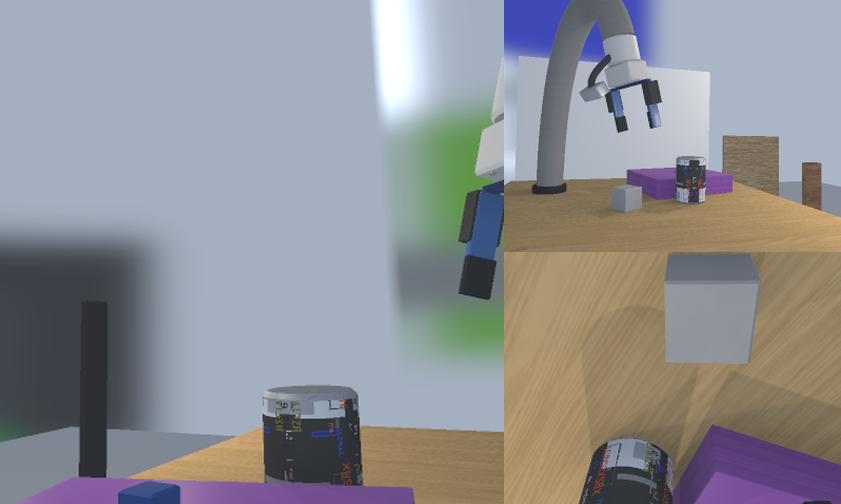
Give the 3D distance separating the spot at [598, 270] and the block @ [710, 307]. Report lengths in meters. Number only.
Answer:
0.083
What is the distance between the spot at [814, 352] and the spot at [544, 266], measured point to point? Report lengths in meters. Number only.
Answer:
0.188
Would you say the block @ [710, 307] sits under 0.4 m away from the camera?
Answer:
Yes
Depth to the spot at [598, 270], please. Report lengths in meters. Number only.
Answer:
0.240
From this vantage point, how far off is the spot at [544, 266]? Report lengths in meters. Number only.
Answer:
0.239
